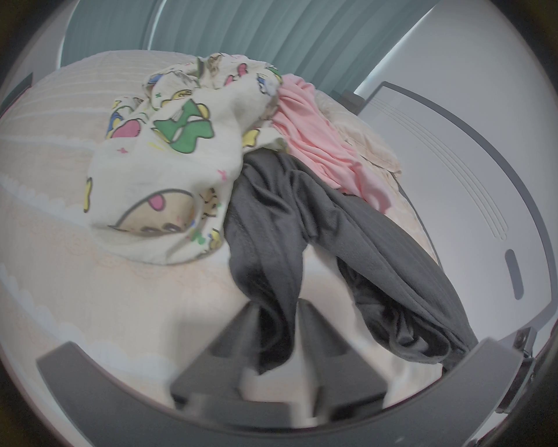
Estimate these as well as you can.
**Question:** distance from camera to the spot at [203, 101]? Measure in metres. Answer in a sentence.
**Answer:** Seen from the camera, the spot at [203, 101] lies at a depth of 0.080 m.

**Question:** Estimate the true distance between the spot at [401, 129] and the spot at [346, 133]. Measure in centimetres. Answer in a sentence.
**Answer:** The 3D distance between the spot at [401, 129] and the spot at [346, 133] comes to 44.5 cm.

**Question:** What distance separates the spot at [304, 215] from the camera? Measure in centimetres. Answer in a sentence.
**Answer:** From the viewpoint of this photo, the spot at [304, 215] is 11.7 cm away.

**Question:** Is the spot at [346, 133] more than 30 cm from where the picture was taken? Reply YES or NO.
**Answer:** YES

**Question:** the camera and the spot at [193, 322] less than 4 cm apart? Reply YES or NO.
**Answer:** NO

